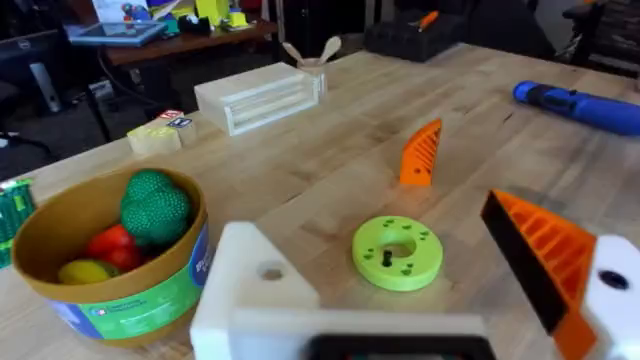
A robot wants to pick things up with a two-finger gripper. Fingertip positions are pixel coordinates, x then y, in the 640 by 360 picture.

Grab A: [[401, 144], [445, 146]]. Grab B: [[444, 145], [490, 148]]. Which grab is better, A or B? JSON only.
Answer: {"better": "A", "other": "misses"}

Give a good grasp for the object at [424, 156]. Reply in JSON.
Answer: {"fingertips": [[401, 142], [446, 145]]}

